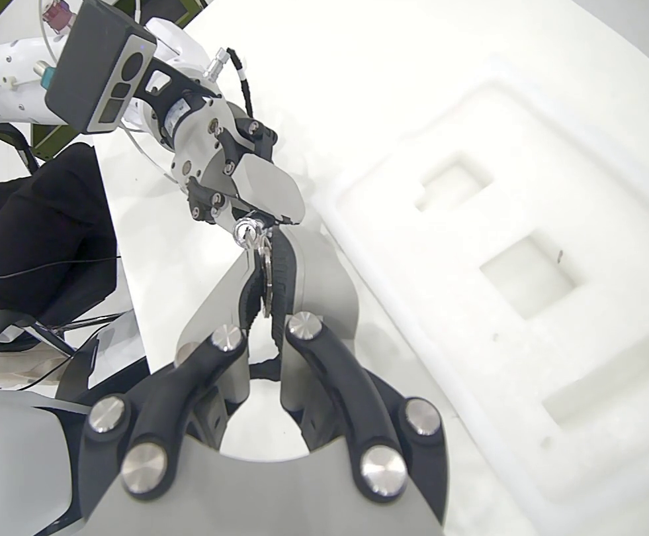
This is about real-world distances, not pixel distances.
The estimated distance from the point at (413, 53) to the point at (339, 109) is 4 in.
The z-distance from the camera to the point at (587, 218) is 10 in.
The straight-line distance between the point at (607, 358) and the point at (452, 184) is 6 in.
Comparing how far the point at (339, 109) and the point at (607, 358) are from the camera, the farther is the point at (339, 109).
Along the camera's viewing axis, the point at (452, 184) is 11 in out.
